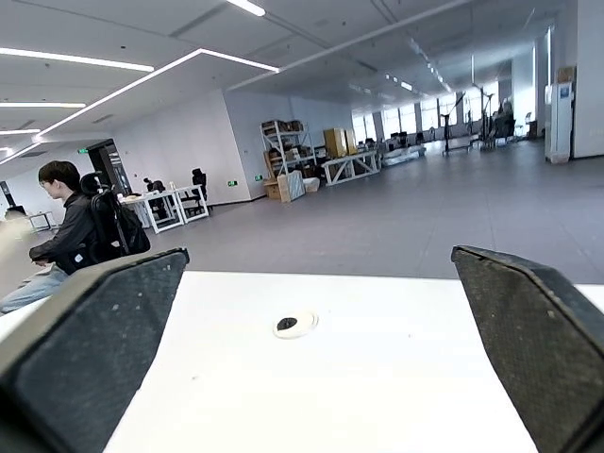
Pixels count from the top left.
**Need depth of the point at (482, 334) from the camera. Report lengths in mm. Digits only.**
83

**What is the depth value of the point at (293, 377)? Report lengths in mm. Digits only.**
288

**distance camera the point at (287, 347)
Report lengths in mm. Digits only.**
333

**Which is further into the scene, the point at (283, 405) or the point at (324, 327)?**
point at (324, 327)

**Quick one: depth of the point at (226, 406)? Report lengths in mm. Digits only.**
269

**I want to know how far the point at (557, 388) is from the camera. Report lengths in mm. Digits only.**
55

